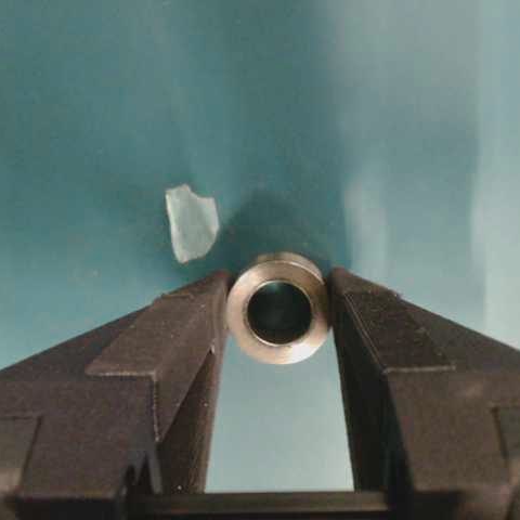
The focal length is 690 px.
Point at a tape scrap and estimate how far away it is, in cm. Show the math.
Location: (192, 222)
Edges: (188, 186), (199, 257)
Span in pixels = √((199 - 188)² + (257 - 186)²) = 72 px
Physical span ≈ 1.8 cm
Depth = focal length × physical span / span in pixels = 690 × 1.8 / 72 = 17.2 cm
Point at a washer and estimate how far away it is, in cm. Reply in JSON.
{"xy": [278, 309], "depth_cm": 17.6}
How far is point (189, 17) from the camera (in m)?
0.157
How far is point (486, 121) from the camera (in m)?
0.163
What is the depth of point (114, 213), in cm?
16.5
